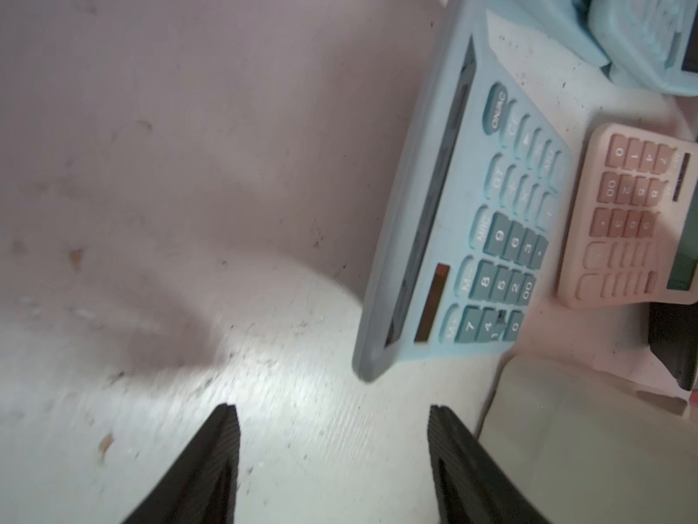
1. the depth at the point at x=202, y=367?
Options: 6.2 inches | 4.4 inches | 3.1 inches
4.4 inches
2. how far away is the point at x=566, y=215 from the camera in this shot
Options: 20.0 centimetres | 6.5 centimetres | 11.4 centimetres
20.0 centimetres
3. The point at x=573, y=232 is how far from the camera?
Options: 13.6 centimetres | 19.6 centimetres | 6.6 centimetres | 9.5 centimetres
19.6 centimetres
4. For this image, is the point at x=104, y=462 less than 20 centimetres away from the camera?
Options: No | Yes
Yes
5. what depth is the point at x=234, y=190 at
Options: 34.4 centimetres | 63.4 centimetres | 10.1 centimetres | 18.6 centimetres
10.1 centimetres
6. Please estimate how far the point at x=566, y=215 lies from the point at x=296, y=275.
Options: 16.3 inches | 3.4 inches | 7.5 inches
7.5 inches
